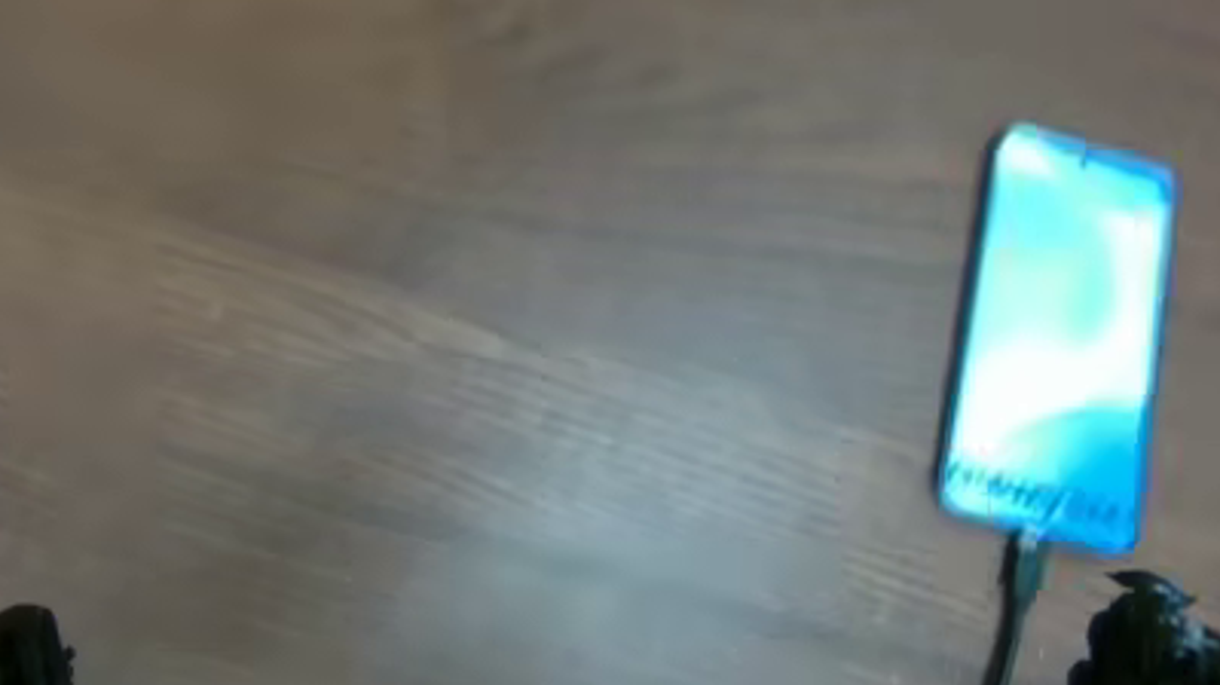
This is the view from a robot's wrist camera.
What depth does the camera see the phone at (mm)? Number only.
367
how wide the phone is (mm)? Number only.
76
